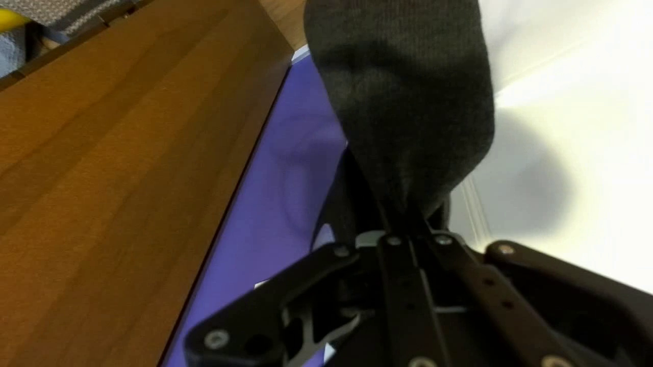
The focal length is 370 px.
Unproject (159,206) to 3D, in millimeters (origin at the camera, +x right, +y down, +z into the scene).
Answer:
(-298, 37, 658)

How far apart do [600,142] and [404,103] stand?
37.7 centimetres

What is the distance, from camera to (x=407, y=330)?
7.9cm

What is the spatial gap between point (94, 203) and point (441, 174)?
567mm

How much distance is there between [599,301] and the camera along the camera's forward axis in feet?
0.318

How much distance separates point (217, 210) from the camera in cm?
77.8

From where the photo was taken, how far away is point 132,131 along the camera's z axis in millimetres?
662

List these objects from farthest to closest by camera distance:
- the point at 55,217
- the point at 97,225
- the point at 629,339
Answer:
the point at 97,225 > the point at 55,217 > the point at 629,339

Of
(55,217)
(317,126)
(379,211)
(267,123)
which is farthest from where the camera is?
(267,123)

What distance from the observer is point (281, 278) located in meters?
0.107

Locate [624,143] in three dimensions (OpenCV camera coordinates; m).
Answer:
(0.309, -0.043, 0.391)

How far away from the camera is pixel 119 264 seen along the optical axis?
1.834 feet

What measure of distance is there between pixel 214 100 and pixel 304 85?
0.336 metres

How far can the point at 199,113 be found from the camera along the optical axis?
84.1cm

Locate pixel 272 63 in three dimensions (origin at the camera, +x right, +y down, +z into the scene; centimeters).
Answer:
(-19.6, -42.0, 128.7)

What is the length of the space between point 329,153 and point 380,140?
0.586m

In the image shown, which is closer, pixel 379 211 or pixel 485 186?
pixel 379 211

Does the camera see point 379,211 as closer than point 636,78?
Yes

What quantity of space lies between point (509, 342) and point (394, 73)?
101 millimetres

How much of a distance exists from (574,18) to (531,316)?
66.5cm

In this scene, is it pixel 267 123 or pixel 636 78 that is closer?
pixel 636 78

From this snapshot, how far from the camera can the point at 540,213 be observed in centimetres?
39.1

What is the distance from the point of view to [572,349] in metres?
0.076
